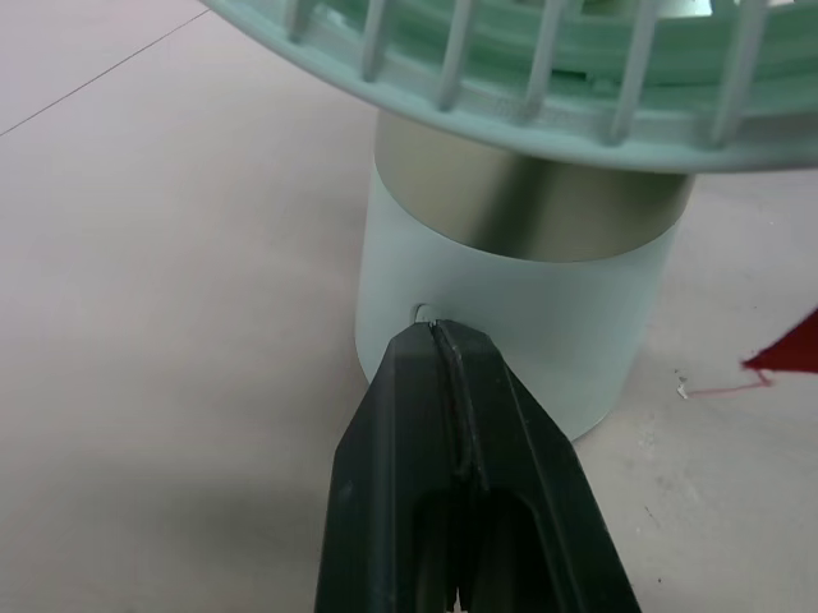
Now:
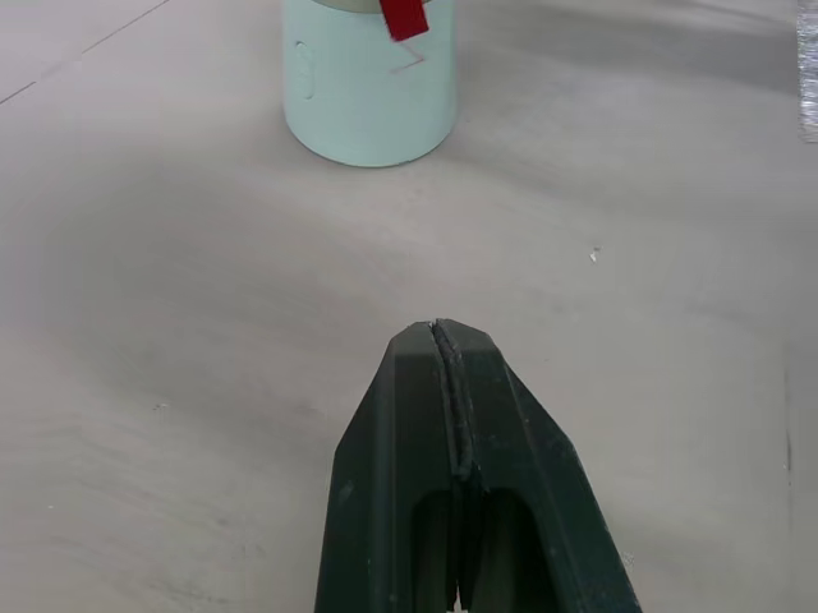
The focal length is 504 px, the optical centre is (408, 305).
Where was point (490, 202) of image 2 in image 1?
hidden
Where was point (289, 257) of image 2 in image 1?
[268, 441]
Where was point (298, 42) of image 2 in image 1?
moved
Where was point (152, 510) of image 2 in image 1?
out of view
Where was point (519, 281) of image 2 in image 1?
[604, 441]
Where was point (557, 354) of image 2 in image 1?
[695, 563]
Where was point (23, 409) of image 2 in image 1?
out of view
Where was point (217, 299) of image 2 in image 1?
[159, 536]
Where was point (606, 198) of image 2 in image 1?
[673, 300]
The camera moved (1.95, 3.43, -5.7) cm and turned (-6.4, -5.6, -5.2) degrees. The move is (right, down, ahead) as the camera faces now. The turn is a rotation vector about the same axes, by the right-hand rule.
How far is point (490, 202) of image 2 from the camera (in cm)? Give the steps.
In image 1: hidden, so can't triangulate
Depth by eye: about 20.7 cm
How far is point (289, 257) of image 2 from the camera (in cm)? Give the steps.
In image 1: (268, 441)
Lens distortion: small
With the camera's turn undone = (268, 441) rotated by (6.4, 5.6, 5.2) degrees = (314, 369)
Disparity in y = 369 - 257 = 112 px
Pixels from centre = 369 - 305 = 64 px
Depth = (focal length * move down - pixels from centre * move ahead) / disparity = (504 * 3.43 - 64 * (-5.7)) / 112 = (1728.72 - (-364.8)) / 112 = 2093.52 / 112 = 18.7 cm
